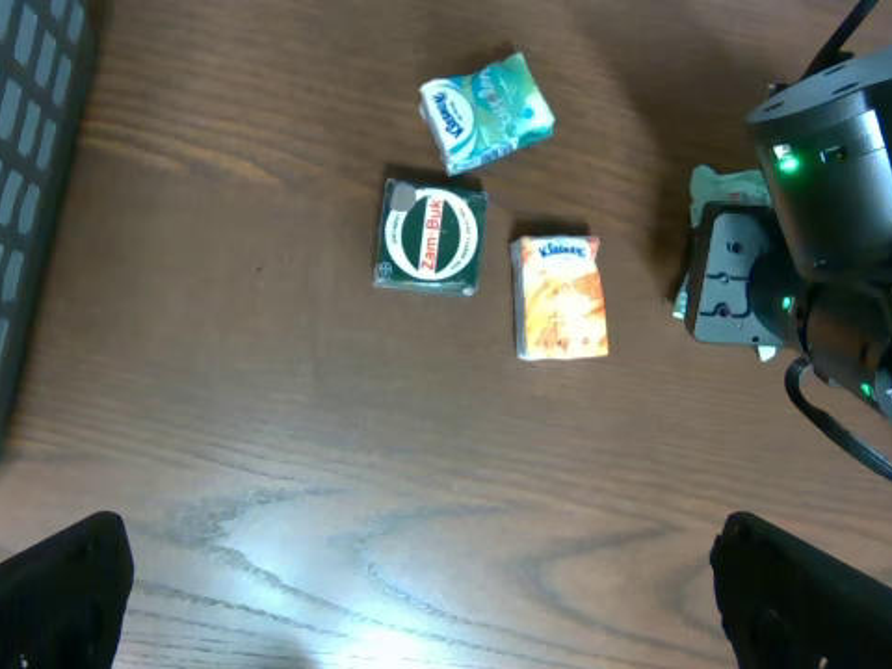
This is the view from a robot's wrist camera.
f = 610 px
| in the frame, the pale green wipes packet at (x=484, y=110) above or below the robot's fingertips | above |
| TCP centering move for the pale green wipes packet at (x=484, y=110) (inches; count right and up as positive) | 1.6, 1.4 |
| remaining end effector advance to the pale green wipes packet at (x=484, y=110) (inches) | 12.1 |
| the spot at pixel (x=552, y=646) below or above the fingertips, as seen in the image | below |
